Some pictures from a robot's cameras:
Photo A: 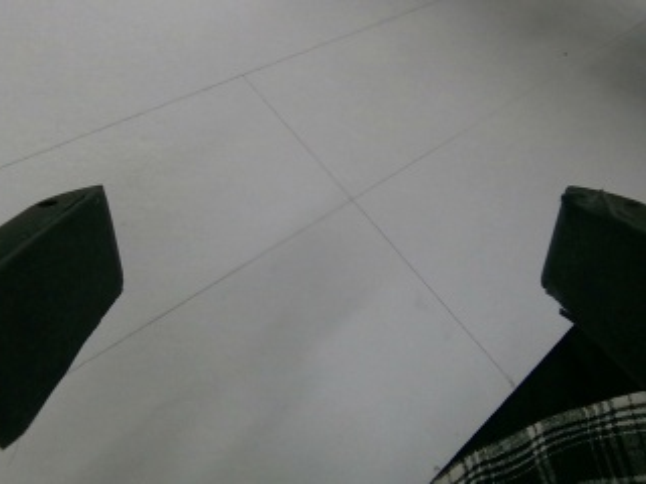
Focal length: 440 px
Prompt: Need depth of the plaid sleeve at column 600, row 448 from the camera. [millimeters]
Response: 177 millimeters.

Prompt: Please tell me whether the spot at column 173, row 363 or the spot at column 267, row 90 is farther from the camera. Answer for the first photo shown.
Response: The spot at column 267, row 90.

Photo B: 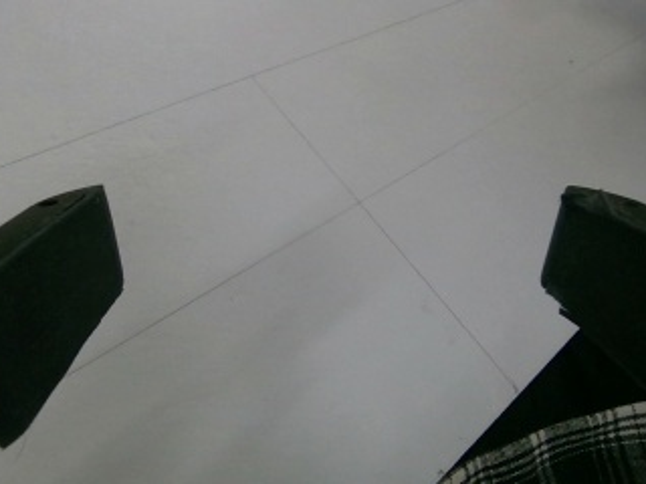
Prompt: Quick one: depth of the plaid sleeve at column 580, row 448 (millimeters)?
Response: 183 millimeters.

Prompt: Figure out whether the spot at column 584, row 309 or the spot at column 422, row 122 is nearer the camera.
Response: The spot at column 584, row 309.

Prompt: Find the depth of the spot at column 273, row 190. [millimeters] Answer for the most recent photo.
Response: 205 millimeters.

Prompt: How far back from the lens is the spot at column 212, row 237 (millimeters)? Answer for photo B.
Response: 186 millimeters.

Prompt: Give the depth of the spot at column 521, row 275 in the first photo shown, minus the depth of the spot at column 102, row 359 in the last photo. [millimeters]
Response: 63 millimeters.

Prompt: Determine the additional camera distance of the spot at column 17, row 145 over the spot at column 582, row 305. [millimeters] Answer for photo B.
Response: 94 millimeters.

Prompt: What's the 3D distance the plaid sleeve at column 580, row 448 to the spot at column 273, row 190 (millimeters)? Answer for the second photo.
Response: 169 millimeters.

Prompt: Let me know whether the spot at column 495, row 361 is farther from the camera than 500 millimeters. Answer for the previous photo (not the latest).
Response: No.

